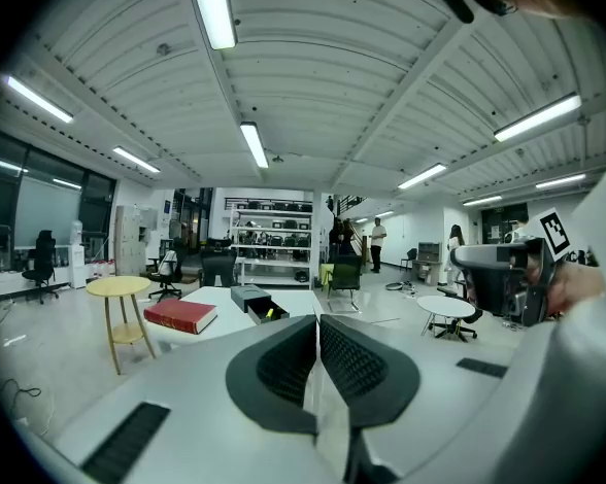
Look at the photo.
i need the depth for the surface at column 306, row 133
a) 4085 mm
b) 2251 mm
b
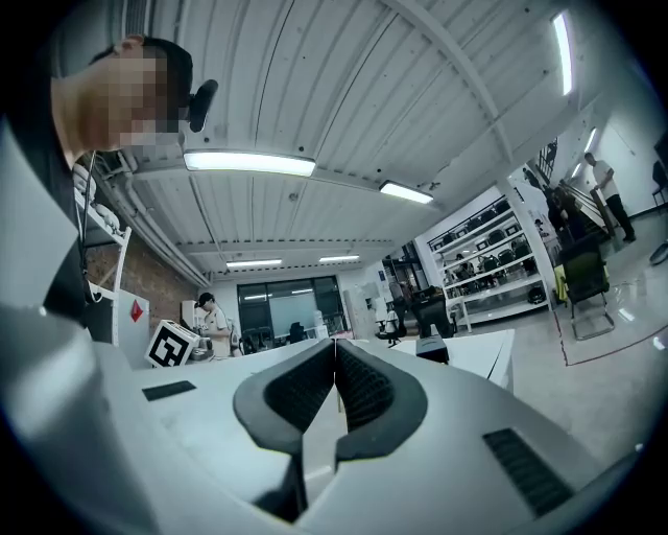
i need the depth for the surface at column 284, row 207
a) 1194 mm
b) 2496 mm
b
